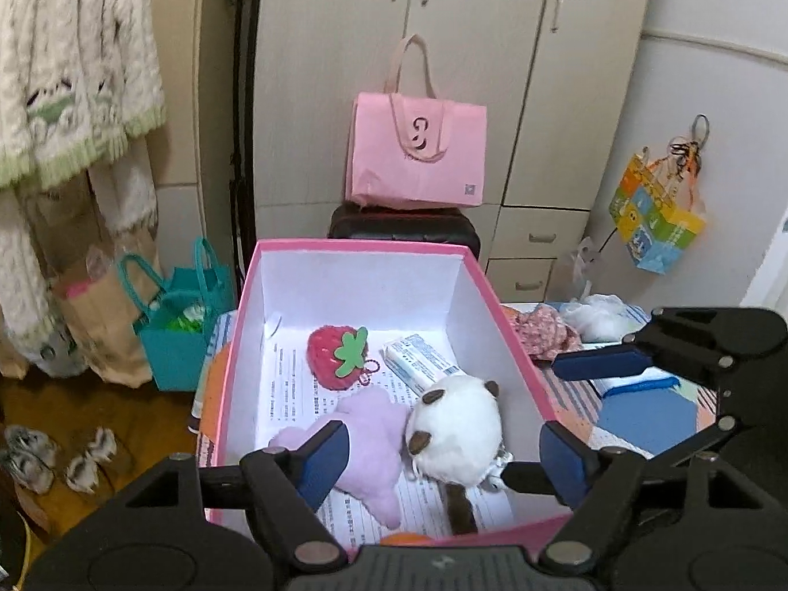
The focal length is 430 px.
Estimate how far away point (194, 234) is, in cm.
110.4
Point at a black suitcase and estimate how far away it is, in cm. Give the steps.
Position in the image: (439, 227)
Edge pixels: (332, 215), (477, 234)
Size in the image = √((477 - 332)² + (234 - 215)²) = 146 px
Real size ≈ 36.3 cm
Distance = focal length × real size / size in the image = 430 × 36.3 / 146 = 106.9 cm
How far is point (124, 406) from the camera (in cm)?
102.8
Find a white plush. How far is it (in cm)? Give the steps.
Position in the image: (455, 424)
Edge pixels: (442, 481), (468, 376)
Size in the image = √((468 - 442)² + (481 - 376)²) = 108 px
Real size ≈ 8.2 cm
Distance = focal length × real size / size in the image = 430 × 8.2 / 108 = 32.6 cm
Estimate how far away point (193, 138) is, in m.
0.94
